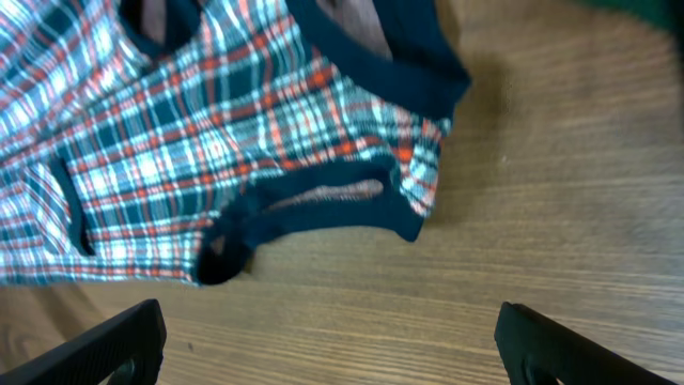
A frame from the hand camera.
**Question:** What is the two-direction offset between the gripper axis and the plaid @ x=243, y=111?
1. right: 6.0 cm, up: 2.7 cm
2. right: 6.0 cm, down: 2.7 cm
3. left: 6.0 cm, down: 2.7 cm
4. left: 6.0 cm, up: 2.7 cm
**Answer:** 4

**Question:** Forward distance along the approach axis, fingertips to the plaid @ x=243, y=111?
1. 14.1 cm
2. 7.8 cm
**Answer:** 1

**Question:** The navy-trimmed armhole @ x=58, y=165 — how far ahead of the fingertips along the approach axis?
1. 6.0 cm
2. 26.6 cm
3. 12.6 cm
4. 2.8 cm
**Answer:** 2

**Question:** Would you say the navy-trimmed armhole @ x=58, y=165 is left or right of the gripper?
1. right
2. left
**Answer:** 2

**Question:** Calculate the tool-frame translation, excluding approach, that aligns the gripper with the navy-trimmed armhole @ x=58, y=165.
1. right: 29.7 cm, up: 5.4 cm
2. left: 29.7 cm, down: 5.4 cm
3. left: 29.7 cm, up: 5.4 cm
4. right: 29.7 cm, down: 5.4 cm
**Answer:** 2

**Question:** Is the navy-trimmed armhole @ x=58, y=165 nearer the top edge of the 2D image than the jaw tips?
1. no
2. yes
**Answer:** 2

